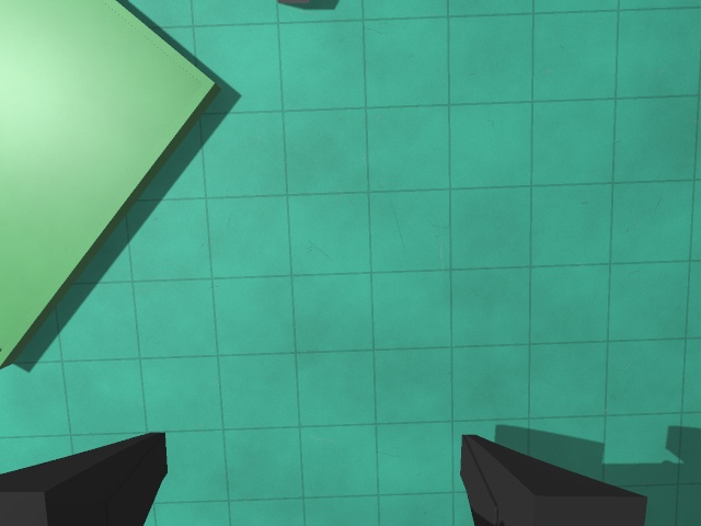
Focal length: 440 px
- Distance, the tray located at (x=78, y=141) to pixel (x=23, y=204) in cm?
- ~4.4 centimeters
- Can you tell how far pixel (x=115, y=368) is from the camera in cm?
- ~24.3 centimeters
- Let me know the depth of the tray located at (x=78, y=141). (Unit: cm)
- ~22.5 centimeters
- Measure pixel (x=594, y=367) to pixel (x=172, y=470), straight line. (Unit: cm)
- ~24.2 centimeters
- Depth reading at pixel (x=20, y=44) in cm?
- ~22.0 centimeters
- What distance separates pixel (x=277, y=207) from the camera in cm?
- ~23.3 centimeters
- From where this photo was taken, how far away is pixel (x=23, y=204) in cm?
- ~22.9 centimeters
